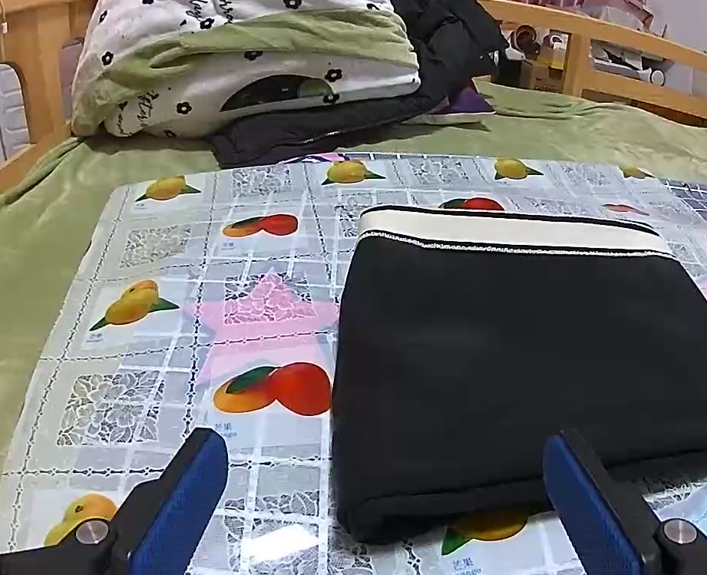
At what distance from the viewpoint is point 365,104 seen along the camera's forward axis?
74.0 centimetres

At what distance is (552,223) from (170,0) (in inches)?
26.57

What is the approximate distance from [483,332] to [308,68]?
53.8cm

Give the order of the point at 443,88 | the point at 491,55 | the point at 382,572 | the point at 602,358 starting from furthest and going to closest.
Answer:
the point at 491,55
the point at 443,88
the point at 602,358
the point at 382,572

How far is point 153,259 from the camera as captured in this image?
46.4 cm

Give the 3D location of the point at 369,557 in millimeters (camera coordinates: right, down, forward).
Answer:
(7, 145, 226)

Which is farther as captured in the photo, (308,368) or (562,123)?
(562,123)

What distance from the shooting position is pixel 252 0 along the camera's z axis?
63.2 centimetres

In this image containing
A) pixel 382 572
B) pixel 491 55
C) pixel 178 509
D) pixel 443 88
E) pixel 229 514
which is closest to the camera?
pixel 178 509

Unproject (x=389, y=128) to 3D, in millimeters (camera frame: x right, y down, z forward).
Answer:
(63, -289, 826)

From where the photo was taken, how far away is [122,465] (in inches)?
10.34

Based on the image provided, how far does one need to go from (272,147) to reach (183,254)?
28.2 cm

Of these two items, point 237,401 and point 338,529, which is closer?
point 338,529

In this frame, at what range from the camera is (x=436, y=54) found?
0.79 m

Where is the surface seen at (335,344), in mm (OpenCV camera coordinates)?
(-15, 44, 369)

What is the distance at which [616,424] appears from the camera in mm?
252

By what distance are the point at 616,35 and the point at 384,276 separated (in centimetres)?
115.3

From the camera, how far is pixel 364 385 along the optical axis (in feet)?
0.96

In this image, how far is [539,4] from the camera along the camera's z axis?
2.12m

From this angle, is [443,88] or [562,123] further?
[562,123]

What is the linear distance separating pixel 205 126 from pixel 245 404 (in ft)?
1.88

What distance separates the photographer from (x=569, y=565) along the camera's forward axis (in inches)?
8.43

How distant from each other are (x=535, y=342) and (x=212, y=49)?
0.63 m
